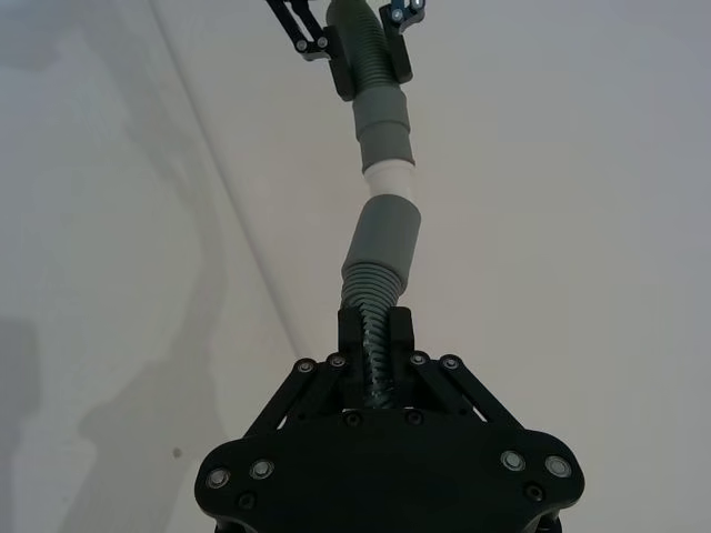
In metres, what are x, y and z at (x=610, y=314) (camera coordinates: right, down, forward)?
(0.215, 0.040, 0.361)

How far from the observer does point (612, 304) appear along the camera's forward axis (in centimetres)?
36.1

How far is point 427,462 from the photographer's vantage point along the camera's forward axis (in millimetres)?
101

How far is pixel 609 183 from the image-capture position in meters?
0.374

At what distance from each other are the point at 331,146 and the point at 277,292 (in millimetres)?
135

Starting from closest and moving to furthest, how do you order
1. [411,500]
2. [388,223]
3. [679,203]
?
1. [411,500]
2. [388,223]
3. [679,203]

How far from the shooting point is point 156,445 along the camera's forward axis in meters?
0.296

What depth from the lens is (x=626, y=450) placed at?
347 mm

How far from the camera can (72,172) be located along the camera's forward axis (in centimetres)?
33.7

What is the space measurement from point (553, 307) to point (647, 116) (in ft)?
0.610

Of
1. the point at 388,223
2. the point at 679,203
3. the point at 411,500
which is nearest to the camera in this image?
the point at 411,500

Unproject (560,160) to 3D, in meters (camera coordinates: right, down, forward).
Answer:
(0.186, -0.095, 0.388)

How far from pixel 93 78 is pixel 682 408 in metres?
0.544

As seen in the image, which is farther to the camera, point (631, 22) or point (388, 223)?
point (631, 22)

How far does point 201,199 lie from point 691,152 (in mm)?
411

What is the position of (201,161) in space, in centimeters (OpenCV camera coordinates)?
(-12.5, -8.8, 36.3)

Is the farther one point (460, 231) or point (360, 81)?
point (460, 231)

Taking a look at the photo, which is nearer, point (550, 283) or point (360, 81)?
point (360, 81)

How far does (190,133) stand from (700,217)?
43.1 cm

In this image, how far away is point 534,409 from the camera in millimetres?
350

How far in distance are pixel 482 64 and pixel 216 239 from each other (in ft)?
0.952

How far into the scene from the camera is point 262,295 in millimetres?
349

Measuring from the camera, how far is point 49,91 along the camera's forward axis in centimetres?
35.1
